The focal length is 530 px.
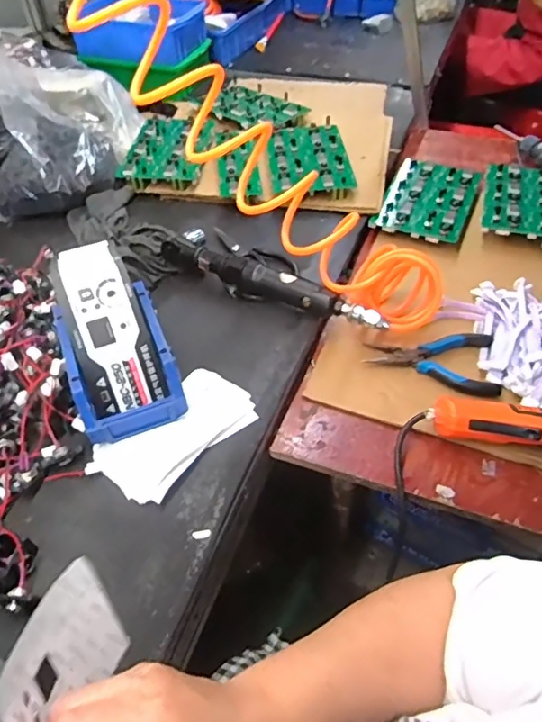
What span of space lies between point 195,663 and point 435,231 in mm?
892

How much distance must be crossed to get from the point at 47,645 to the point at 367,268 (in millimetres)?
502

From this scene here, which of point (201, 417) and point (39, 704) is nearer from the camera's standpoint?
point (39, 704)

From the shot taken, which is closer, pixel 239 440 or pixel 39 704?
pixel 39 704

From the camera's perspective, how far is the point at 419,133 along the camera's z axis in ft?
3.526

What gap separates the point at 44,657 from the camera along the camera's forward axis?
11.14 inches

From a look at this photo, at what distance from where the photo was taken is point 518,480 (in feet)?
1.766

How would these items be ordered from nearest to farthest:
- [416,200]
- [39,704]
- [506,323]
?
[39,704]
[506,323]
[416,200]

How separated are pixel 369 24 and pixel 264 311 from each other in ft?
3.909

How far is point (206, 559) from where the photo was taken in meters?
0.462

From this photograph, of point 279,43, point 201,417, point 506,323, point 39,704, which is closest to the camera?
point 39,704

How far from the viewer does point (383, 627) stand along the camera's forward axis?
1.099 ft

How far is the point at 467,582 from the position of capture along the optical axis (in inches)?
13.89

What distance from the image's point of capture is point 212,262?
0.678 m

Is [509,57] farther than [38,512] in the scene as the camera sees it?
Yes

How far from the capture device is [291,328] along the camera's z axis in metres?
0.648

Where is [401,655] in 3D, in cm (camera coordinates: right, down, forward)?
(7.9, 17.9, 32.2)

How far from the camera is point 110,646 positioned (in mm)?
354

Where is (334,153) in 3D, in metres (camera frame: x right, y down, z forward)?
(0.104, -0.341, 0.870)

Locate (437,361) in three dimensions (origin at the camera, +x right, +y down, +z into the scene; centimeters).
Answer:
(19.7, 0.1, 62.9)

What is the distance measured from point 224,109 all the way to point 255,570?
91.0 cm

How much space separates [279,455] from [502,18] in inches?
91.69

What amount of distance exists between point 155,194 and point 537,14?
1733mm
